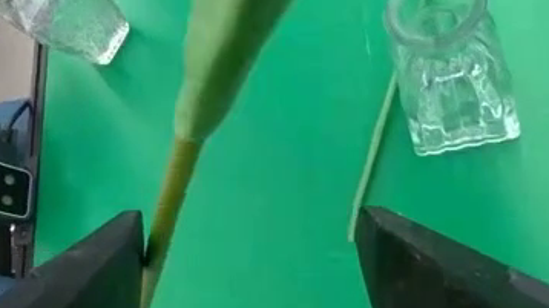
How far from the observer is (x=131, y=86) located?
0.413 m

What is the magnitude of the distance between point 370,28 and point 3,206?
1.026 feet

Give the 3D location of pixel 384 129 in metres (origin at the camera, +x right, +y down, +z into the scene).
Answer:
(0.065, -0.015, 0.316)

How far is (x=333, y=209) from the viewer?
1.030ft

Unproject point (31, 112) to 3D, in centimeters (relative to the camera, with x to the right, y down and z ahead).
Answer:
(-23.4, -4.0, 45.1)

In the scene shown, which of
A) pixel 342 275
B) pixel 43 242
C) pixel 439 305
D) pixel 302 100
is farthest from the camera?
pixel 43 242

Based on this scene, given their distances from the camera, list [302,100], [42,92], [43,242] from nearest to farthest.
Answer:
[302,100]
[43,242]
[42,92]

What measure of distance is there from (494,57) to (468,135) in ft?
0.193

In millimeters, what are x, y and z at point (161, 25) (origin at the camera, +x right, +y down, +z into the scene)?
(-97, -111, 419)

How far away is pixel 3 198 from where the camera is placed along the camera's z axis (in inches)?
15.13

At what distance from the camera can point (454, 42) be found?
21.3cm

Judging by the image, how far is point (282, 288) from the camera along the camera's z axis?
0.312m

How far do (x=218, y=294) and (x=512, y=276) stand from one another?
27.0cm

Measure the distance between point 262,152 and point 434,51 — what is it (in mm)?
152

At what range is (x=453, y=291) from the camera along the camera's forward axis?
7.7cm

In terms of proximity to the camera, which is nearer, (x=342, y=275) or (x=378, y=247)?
(x=378, y=247)

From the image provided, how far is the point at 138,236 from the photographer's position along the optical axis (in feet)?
0.300

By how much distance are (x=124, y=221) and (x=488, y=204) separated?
9.27 inches

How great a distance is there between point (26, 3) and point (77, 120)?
0.115m

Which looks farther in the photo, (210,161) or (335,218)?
(210,161)

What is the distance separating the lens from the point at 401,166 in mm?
306

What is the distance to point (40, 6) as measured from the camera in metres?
0.349

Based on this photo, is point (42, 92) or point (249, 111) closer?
point (249, 111)
